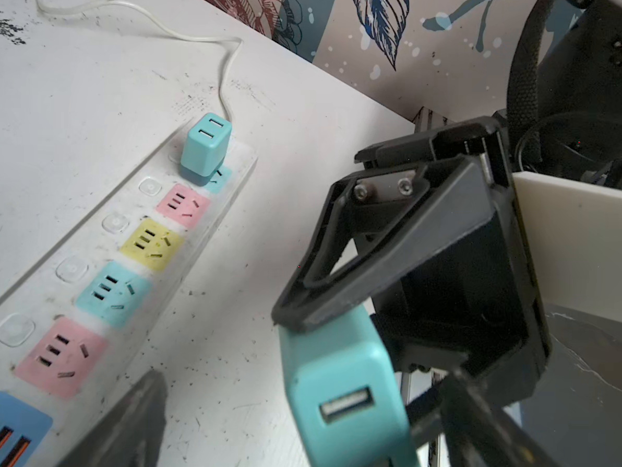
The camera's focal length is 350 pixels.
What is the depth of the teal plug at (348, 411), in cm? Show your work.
Actual size ≈ 2.5 cm
Opposite edges: (297, 427), (400, 396)
Size in pixels = √((400 − 297)² + (427 − 396)²) = 108 px
Distance = focal length × actual size / size in pixels = 350 × 2.5 / 108 = 8.1 cm
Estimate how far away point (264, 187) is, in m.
0.381
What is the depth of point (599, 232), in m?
0.115
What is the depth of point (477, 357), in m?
0.127
